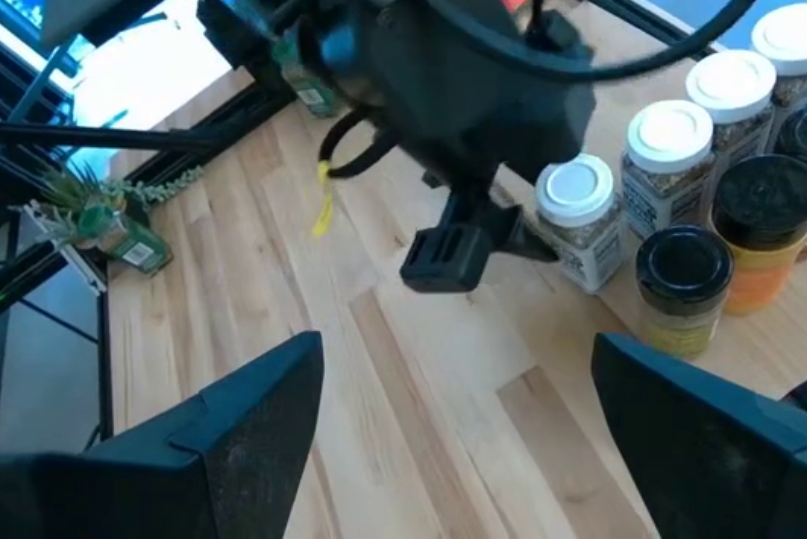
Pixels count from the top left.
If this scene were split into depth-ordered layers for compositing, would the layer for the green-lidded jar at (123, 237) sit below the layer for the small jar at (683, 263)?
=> yes
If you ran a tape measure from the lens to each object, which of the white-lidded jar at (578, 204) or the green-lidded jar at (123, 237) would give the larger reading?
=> the green-lidded jar
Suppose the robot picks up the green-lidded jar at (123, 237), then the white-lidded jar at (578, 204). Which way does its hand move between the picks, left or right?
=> right
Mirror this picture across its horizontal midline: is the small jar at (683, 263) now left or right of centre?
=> right
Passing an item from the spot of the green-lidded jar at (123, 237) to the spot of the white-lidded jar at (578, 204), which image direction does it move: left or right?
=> right
